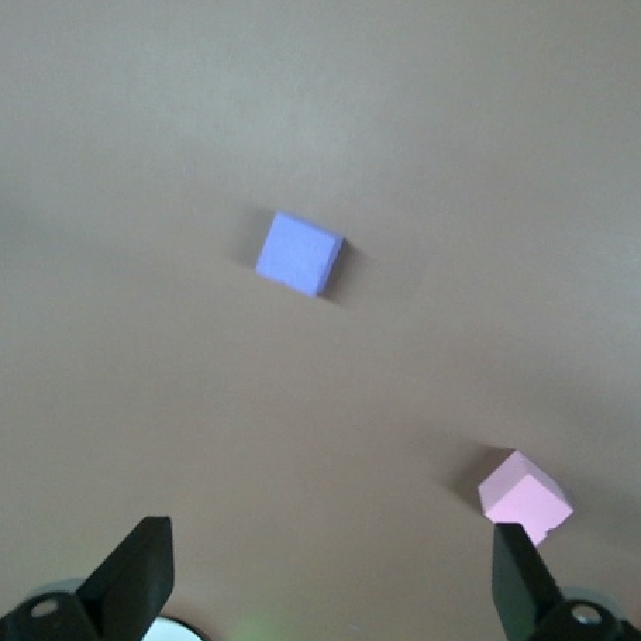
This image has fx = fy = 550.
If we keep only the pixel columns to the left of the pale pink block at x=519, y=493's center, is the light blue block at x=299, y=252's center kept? yes
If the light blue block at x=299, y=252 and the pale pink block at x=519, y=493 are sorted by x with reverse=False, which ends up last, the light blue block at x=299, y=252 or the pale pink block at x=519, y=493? the pale pink block
